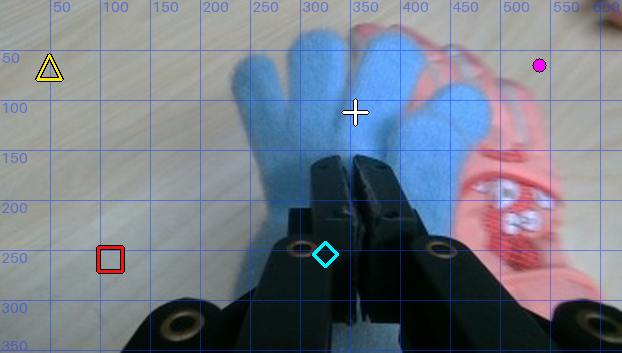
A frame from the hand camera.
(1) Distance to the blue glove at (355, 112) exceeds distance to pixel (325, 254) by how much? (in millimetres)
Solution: The distance from the camera to the blue glove at (355, 112) exceeds that to pixel (325, 254) by 75 mm.
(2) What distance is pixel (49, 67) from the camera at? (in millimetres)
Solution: Along the camera's viewing axis, pixel (49, 67) is 208 mm out.
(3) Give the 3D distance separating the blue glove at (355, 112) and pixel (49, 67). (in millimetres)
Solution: The blue glove at (355, 112) and pixel (49, 67) are 177 mm apart.
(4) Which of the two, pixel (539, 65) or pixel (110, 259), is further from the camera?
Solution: When pixel (539, 65) and pixel (110, 259) are compared by camera distance, the farther is pixel (539, 65).
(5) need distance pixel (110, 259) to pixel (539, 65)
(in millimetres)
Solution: The 3D distance between pixel (110, 259) and pixel (539, 65) comes to 279 mm.
